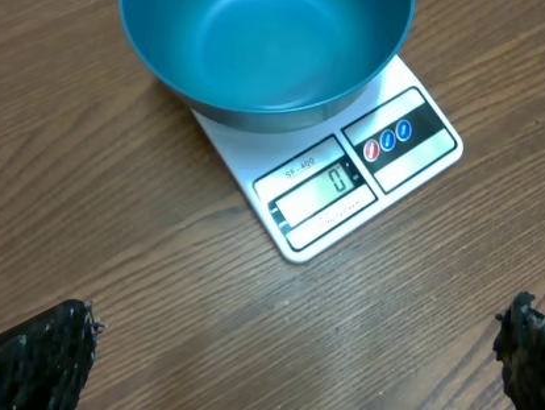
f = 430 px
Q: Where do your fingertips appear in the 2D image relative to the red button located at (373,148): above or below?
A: In the 2D image, the fingertips are below the red button located at (373,148).
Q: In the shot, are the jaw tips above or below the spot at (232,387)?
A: The jaw tips appear above the spot at (232,387) in the shot.
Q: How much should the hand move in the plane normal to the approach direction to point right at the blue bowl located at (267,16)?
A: The alignment correction needed for the blue bowl located at (267,16) in the gripper frame is 2.5 centimeters to the left and 3.8 centimeters up.
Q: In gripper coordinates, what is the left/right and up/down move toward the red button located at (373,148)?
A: In the tool frame, pointing the fingers straight at the red button located at (373,148) calls for a shift of 4.9 centimeters to the right and 4.4 centimeters down.
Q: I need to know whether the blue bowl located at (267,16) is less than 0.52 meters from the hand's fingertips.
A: Yes
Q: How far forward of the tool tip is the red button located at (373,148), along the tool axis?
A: Looks like 20.6 centimeters.
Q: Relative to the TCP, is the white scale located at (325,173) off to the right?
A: Yes
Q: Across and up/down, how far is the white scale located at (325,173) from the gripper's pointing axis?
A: The gripper should go 1.6 centimeters to the right and 5.6 centimeters down.
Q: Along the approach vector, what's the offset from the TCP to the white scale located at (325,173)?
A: Looks like 19.1 centimeters.
